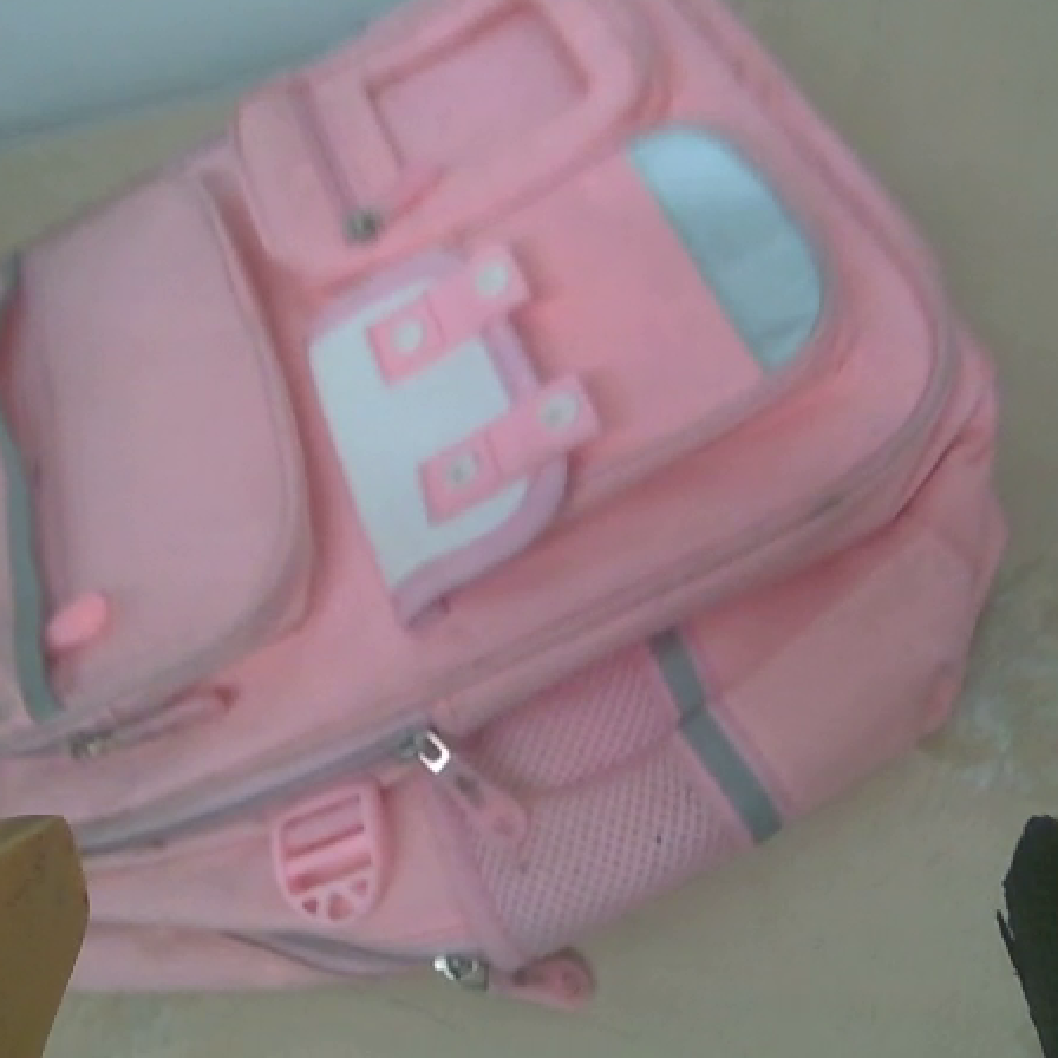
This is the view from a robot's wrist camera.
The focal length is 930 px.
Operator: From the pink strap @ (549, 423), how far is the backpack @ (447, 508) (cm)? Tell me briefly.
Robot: Measured point to point, the pink strap @ (549, 423) and the backpack @ (447, 508) are 4 cm apart.
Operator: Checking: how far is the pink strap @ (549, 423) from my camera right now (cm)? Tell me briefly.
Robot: From the lens, the pink strap @ (549, 423) is about 26 cm away.
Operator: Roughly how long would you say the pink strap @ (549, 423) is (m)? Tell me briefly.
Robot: In real life, the pink strap @ (549, 423) is about 0.05 m long.
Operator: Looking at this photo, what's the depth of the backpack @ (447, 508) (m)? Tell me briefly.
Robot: The z-distance from the camera to the backpack @ (447, 508) is 0.26 m.
